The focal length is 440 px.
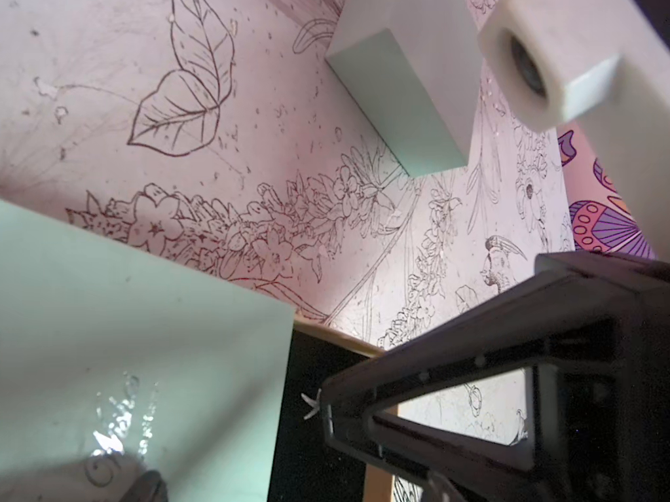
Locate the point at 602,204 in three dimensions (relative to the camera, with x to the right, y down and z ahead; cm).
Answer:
(36.5, -6.0, 64.3)

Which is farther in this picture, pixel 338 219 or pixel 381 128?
pixel 381 128

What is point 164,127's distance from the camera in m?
0.14

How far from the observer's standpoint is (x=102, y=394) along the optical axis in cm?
8.7

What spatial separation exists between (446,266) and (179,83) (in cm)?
21.4

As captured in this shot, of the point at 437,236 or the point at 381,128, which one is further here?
the point at 437,236

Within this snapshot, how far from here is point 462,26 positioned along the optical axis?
0.866ft

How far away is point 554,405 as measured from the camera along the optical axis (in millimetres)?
114

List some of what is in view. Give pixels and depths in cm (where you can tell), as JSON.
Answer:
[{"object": "tiny silver earring", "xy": [312, 404]}, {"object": "pale green box", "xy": [29, 395], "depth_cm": 7.6}]

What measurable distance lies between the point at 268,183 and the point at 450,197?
7.18 inches

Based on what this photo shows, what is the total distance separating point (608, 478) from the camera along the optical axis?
0.350 ft

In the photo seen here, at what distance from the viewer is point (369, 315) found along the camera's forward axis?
229 millimetres

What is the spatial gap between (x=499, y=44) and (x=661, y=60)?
3.4cm

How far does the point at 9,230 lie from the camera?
0.08 meters

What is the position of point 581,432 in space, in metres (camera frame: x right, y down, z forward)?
(0.058, 0.041, 0.111)

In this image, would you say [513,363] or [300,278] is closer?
[513,363]

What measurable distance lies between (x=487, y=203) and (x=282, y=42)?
9.65 inches

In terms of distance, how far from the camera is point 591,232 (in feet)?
2.17
